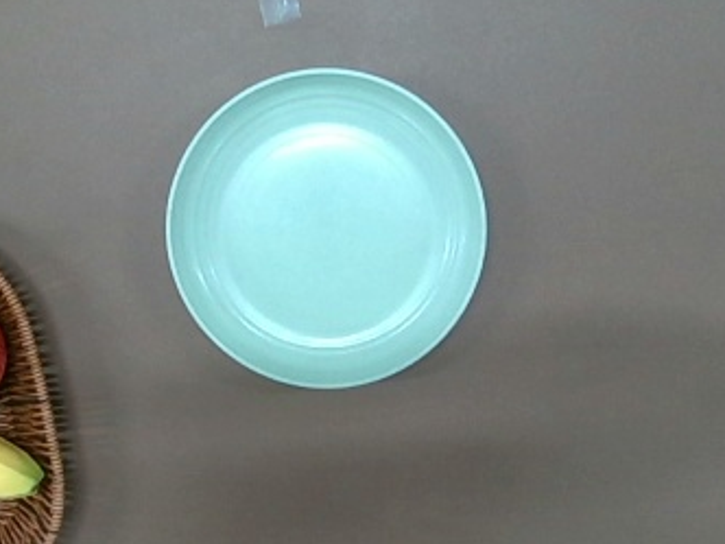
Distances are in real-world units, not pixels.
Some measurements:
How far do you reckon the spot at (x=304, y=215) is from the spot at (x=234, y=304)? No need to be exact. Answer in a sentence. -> The spot at (x=234, y=304) lies at a distance from the spot at (x=304, y=215) of about 73 millimeters.
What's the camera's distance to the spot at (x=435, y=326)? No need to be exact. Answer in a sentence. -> From the viewpoint of this photo, the spot at (x=435, y=326) is 536 millimeters away.
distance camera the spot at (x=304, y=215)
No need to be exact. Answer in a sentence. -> Relative to the camera, the spot at (x=304, y=215) sits at a depth of 542 millimeters.
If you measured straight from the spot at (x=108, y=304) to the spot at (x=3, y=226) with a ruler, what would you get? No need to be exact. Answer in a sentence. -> The straight-line distance between the spot at (x=108, y=304) and the spot at (x=3, y=226) is 87 millimeters.
